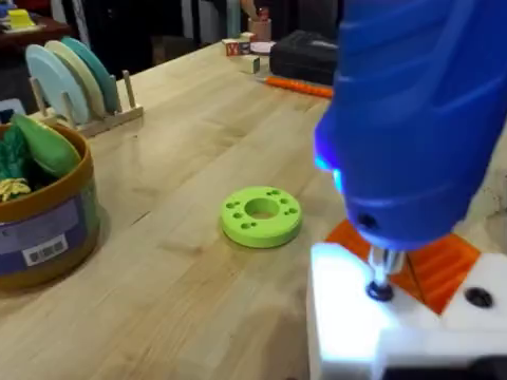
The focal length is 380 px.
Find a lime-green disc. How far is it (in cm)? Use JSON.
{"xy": [261, 215], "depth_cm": 43.4}
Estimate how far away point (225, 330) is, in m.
0.318
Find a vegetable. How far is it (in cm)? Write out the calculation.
Position in the image: (45, 143)
Edges: (31, 154), (55, 130)
Size in pixels = √((55 − 31)² + (154 − 130)²) = 34 px
Physical size ≈ 3.0 cm
Depth = focal length × physical size ÷ size in pixels = 380 × 3.0 ÷ 34 = 33.5 cm
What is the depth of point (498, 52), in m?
0.106
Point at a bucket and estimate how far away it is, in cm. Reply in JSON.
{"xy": [29, 211], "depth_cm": 29.1}
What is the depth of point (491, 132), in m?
0.116
